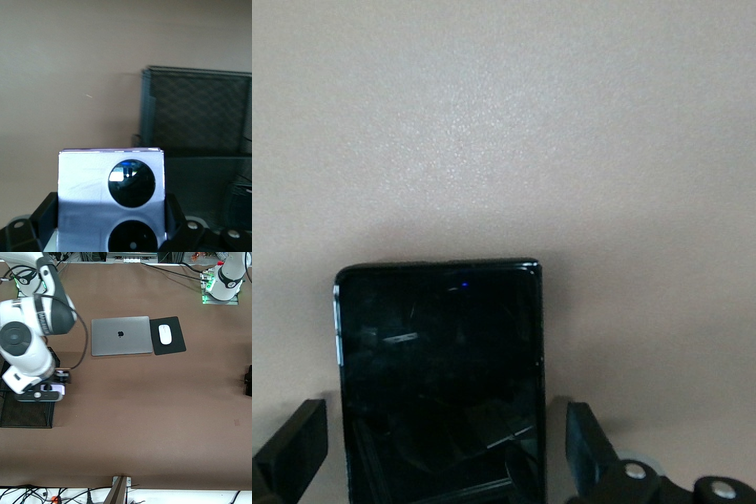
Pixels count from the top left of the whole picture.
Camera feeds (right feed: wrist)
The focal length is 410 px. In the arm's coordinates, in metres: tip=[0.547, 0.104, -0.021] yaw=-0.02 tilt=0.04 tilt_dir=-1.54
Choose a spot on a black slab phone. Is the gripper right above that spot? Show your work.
Black slab phone: at (438, 379)
Where the gripper would land: (448, 410)
Offset right in the picture ≈ 0.000 m
Offset up in the picture ≈ 0.025 m
Picture right, in the arm's axes = (cos(yaw), sin(yaw)) = (cos(-0.02), sin(-0.02)) = (1.000, -0.020)
Picture up, in the arm's axes = (-sin(yaw), cos(yaw)) = (0.020, 1.000)
Move = offset right * picture right + offset up * picture up = 0.000 * (1.000, -0.020) + 0.025 * (0.020, 1.000) = (0.001, 0.025) m
Goal = tip + move = (0.547, 0.104) + (0.001, 0.025) = (0.548, 0.129) m
Distance to move = sqrt(0.001^2 + 0.025^2) = 0.025 m
Lined up (within 0.02 m)? 0.025 >= 0.02, so no
